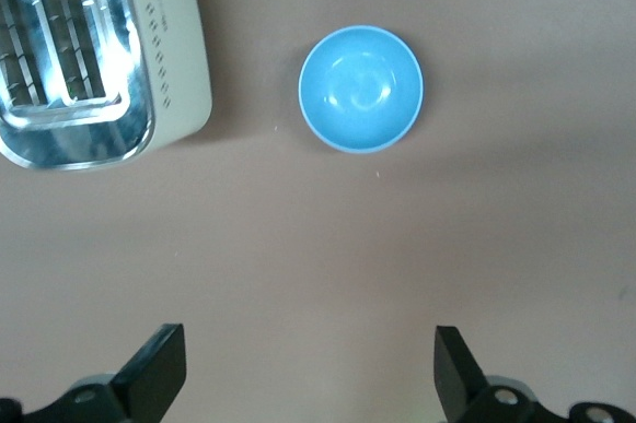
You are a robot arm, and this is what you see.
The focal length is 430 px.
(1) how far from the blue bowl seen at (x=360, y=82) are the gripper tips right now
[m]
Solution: 0.380 m
